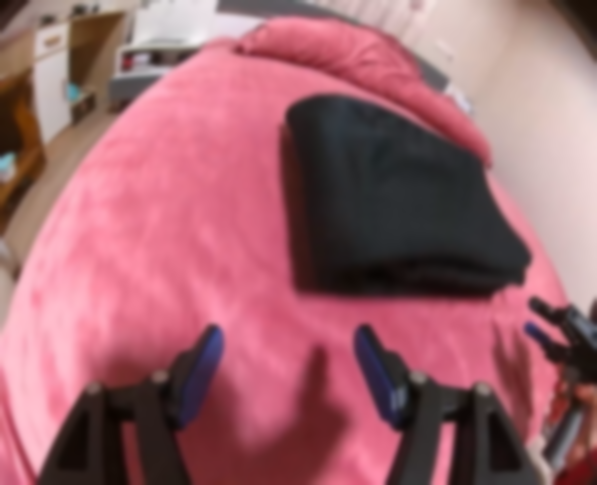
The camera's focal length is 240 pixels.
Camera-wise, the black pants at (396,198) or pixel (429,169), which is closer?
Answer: black pants at (396,198)
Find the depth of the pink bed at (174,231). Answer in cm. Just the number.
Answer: 17.9
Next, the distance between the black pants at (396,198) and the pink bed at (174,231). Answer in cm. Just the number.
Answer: 18.0
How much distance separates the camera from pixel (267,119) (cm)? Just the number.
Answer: 35.2
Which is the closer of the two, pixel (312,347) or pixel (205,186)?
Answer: pixel (312,347)
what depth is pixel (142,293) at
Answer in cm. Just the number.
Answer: 14.0
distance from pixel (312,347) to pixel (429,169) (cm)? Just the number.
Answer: 21.6
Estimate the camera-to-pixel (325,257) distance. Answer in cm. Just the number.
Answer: 15.6
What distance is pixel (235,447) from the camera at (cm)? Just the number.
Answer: 10.0
